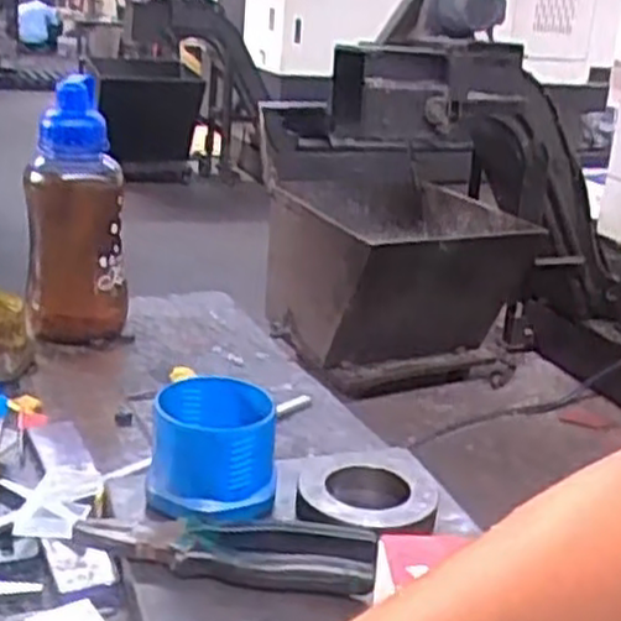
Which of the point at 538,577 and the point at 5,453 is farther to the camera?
the point at 5,453

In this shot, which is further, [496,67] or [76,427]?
[496,67]

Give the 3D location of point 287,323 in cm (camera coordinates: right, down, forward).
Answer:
(-7.5, 4.3, 297.5)

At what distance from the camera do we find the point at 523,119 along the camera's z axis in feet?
8.473

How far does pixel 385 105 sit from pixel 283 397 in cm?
178.7

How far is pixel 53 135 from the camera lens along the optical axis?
0.930 metres

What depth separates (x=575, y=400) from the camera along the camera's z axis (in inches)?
109.01

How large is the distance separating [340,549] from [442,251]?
196.8 cm

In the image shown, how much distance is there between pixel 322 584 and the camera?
55.0cm

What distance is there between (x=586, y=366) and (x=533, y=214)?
50.6 centimetres

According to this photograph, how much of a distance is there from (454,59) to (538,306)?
0.834m

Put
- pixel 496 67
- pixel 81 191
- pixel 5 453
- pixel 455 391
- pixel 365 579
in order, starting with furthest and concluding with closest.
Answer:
pixel 455 391
pixel 496 67
pixel 81 191
pixel 5 453
pixel 365 579

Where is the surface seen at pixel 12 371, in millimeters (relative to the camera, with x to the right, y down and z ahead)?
(-292, 60, 886)

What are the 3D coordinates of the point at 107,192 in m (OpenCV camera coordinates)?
(-0.216, -0.125, 0.957)

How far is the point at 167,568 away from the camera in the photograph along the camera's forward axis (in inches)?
22.05

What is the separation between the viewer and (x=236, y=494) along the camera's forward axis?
609 millimetres

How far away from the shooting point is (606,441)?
2544 millimetres

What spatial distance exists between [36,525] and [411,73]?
2138 millimetres

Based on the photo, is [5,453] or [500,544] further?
[5,453]

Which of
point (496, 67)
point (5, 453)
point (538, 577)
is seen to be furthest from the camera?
point (496, 67)

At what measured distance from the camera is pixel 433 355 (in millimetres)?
2802

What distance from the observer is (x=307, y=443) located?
80.9cm

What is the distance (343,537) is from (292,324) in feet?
7.765
